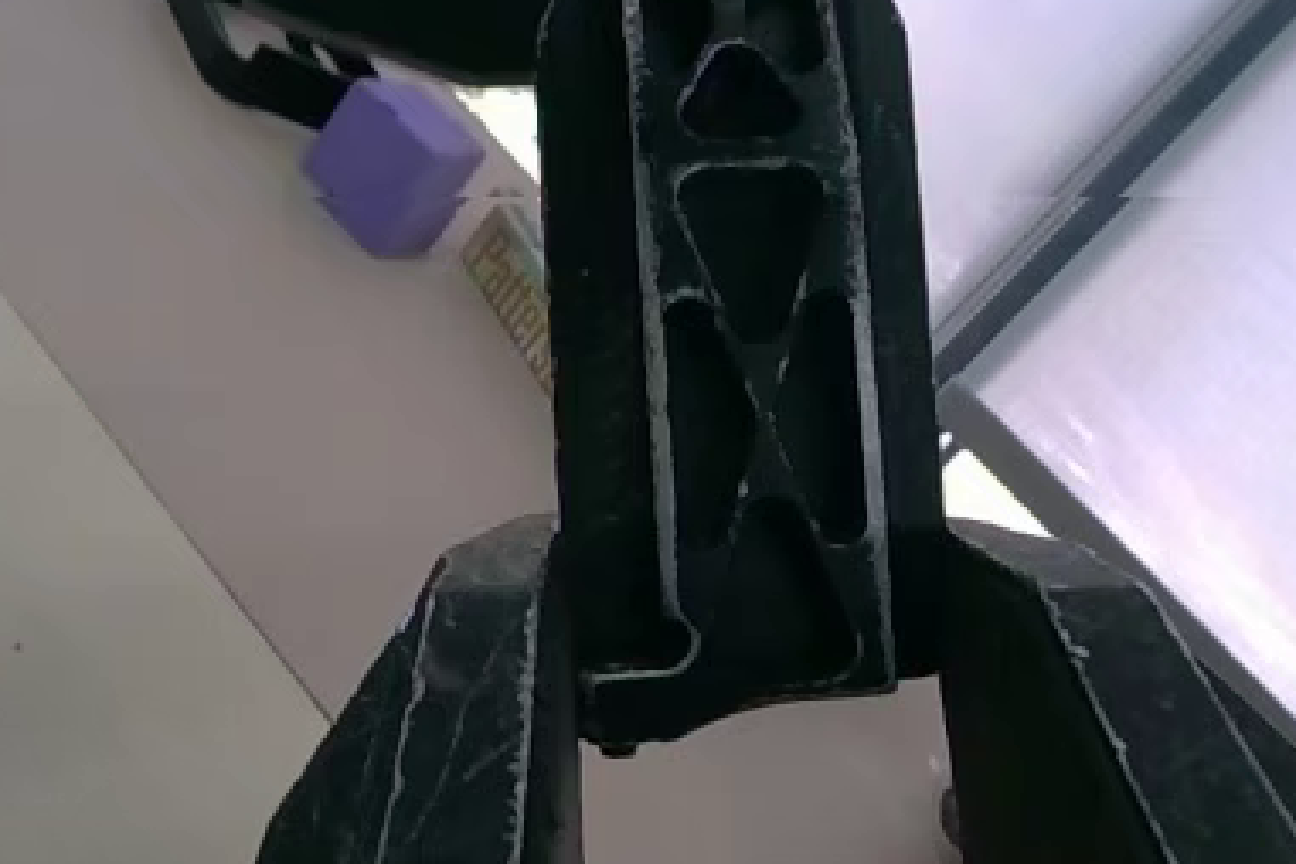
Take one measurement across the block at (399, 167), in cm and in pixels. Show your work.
Physical size: about 6.6 cm
Endpoints: (328, 120), (458, 207)
Apparent size = sqrt((458 - 328)^2 + (207 - 120)^2) = 156 px
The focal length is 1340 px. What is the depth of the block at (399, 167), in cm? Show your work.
Distance from the camera = focal length * physical size / apparent size = 1340 * 6.6 / 156 = 56.7 cm
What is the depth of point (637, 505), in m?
0.09
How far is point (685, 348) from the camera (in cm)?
9.2
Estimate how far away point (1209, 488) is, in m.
0.78
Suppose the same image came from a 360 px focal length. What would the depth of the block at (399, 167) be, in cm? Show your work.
Distance from the camera = focal length * physical size / apparent size = 360 * 6.6 / 156 = 15.2 cm
